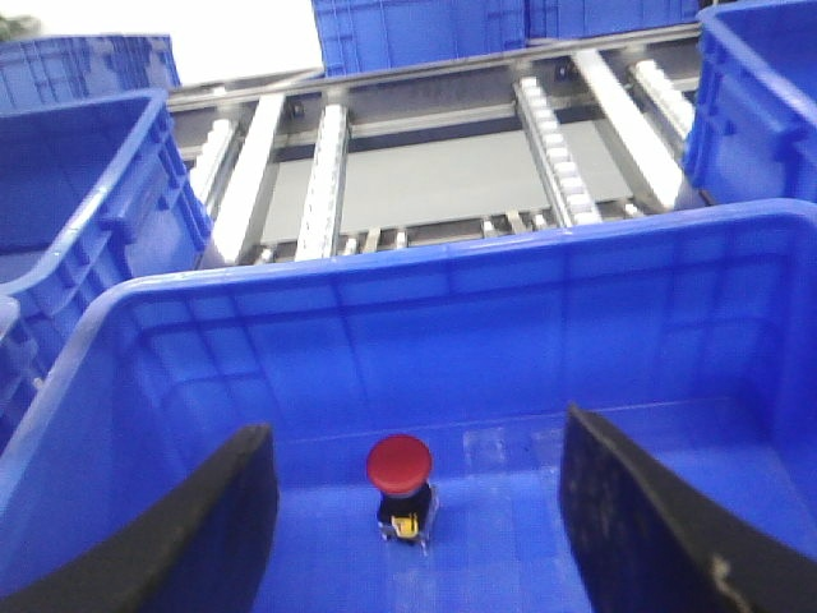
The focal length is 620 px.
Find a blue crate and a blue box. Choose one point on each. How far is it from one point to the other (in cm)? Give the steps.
Blue crate: at (367, 35), depth ≈ 119.3 cm
Blue box: at (753, 137), depth ≈ 50.4 cm
Gap across the image ≈ 51.2 cm
Depth gap = 119.3 - 50.4 = 68.9 cm
Total distance = √(gap across the image² + depth gap²) = √(51.2² + 68.9²) = 85.8 cm
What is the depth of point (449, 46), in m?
1.215
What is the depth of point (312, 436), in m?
0.459
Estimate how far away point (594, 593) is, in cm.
10.2
